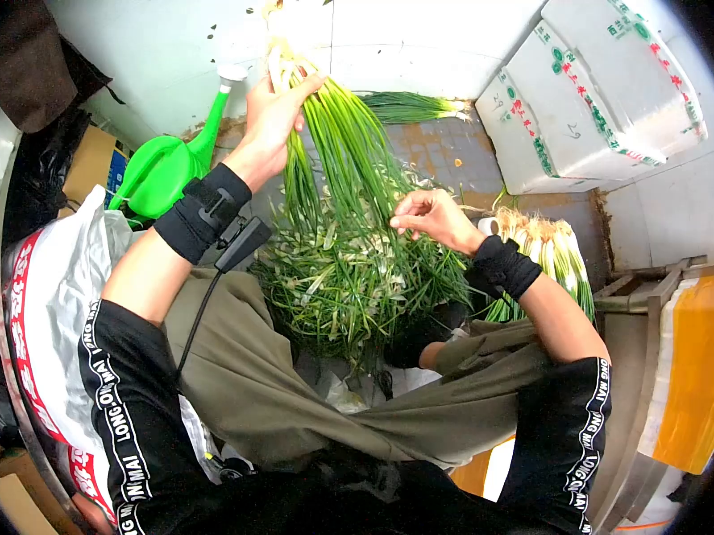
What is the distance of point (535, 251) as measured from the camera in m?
0.645

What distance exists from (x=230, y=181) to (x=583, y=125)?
2.483ft

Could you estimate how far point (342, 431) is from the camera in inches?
13.14

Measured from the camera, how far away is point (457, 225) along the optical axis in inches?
14.13

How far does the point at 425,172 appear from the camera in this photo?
0.837 m

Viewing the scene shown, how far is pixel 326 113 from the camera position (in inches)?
11.57

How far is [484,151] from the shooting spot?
883 mm

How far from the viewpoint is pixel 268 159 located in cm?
24.5

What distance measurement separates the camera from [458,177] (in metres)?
0.846

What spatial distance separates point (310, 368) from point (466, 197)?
2.454 feet

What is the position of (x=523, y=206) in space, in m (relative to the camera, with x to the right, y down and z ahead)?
(0.650, -0.234, 0.898)

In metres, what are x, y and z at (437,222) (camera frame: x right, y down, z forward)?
(0.117, -0.065, 0.378)

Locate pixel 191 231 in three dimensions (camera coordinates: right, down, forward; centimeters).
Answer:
(-15.1, -3.4, 21.6)

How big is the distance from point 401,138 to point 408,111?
11.8cm

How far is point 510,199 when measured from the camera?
88.9 centimetres

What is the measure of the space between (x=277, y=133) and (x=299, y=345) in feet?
2.057

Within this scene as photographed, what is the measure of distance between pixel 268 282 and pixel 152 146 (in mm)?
510

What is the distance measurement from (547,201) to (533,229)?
0.329m

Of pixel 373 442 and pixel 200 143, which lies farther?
pixel 200 143
